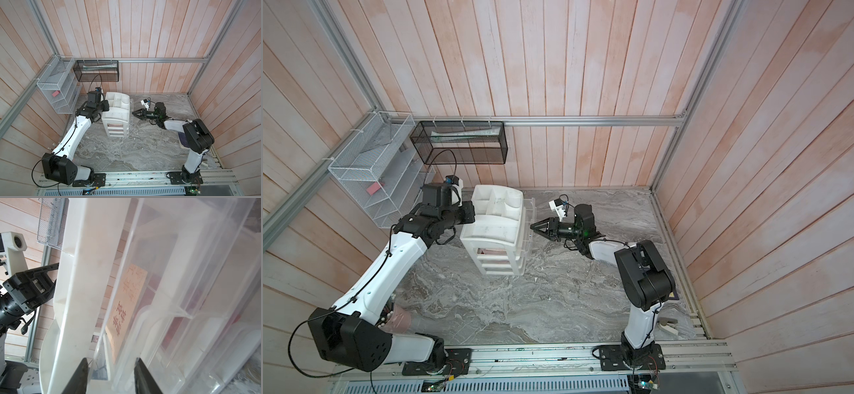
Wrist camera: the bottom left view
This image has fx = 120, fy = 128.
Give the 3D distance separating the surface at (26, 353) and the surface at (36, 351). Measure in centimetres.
Best guess: 5.2 centimetres.
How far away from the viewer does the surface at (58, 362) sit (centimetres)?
8.5 centimetres from the camera.
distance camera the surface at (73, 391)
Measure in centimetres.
Looks like 5.9 centimetres.
